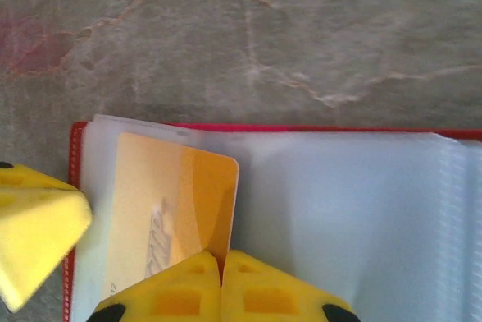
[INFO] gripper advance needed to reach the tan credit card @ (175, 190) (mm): 16
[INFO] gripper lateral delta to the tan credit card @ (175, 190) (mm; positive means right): -15
